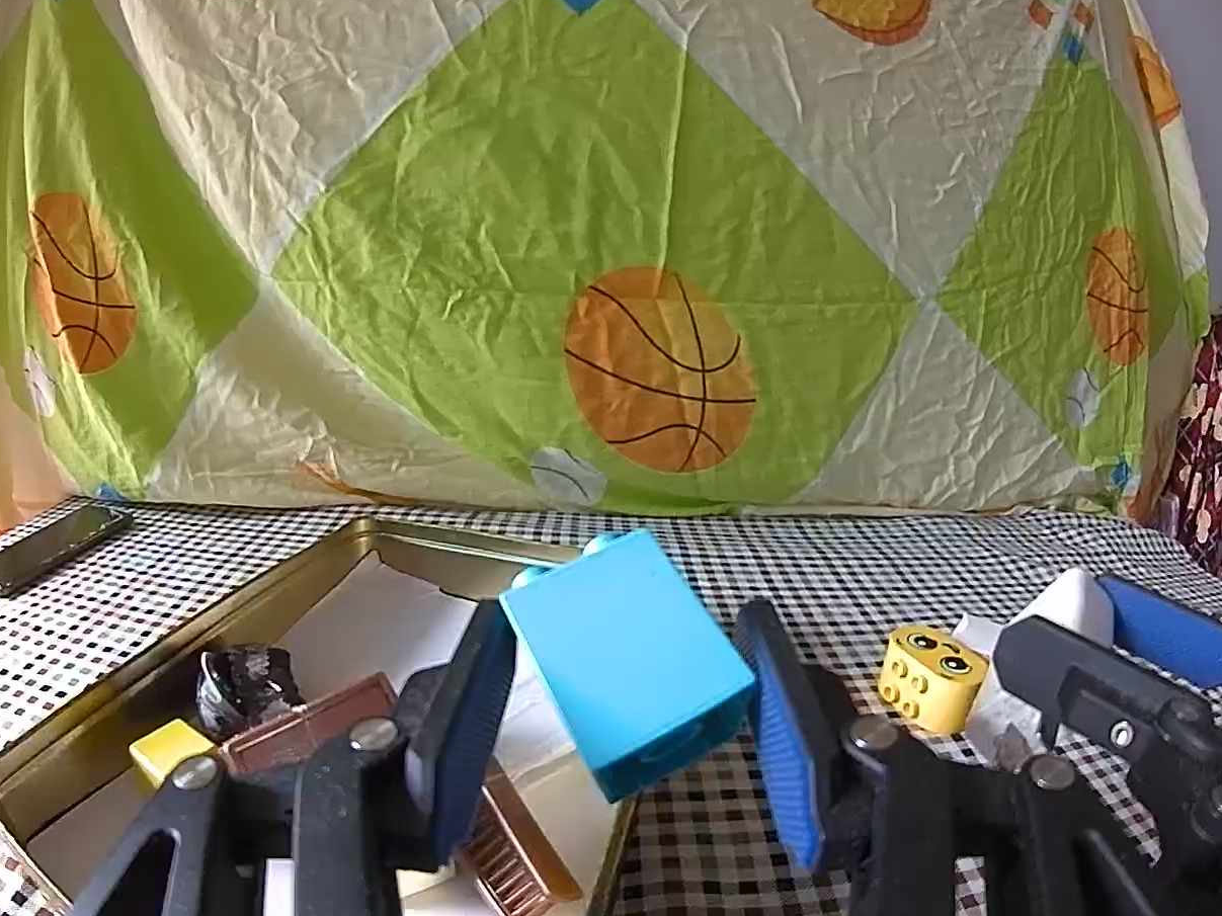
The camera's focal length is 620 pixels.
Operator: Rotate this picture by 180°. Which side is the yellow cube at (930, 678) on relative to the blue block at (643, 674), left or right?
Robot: Left
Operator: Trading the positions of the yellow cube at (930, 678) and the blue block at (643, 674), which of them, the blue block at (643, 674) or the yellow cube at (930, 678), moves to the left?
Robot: The yellow cube
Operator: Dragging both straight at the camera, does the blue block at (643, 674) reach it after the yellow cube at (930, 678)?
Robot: No
